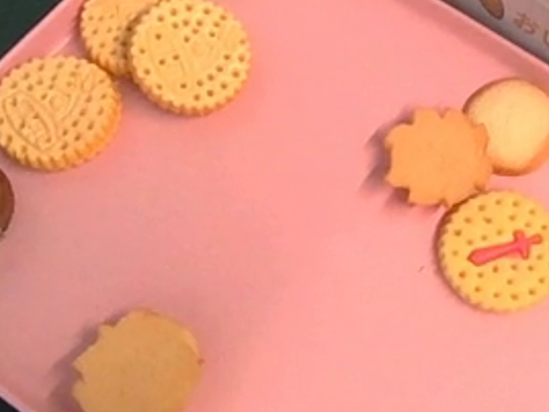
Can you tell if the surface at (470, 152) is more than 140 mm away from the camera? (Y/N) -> Y
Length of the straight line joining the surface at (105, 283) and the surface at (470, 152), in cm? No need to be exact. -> About 14 cm, straight-line.
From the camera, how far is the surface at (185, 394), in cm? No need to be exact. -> Depth: 32 cm.
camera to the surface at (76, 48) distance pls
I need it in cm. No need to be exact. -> Depth: 38 cm.
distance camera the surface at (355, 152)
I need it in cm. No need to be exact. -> Roughly 36 cm from the viewpoint.
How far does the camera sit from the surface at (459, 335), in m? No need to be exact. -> Estimated at 0.33 m.
